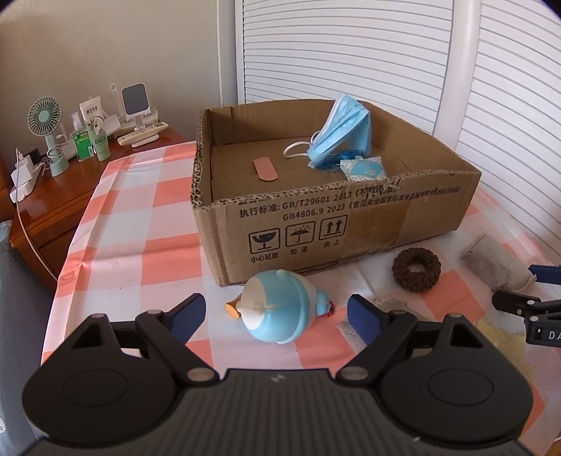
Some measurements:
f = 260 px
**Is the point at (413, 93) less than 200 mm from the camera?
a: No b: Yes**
a: No

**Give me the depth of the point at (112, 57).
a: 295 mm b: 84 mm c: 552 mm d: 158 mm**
c: 552 mm

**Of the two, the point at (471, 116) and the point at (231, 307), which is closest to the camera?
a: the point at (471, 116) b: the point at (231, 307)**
b: the point at (231, 307)

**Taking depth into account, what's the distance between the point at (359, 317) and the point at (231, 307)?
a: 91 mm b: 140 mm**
a: 91 mm

